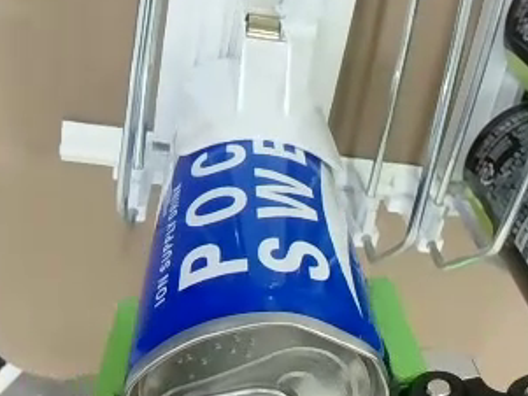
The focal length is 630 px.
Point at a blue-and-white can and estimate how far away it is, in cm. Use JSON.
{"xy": [258, 381], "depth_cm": 10.9}
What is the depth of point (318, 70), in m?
0.228
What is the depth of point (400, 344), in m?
0.118
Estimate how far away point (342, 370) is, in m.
0.109
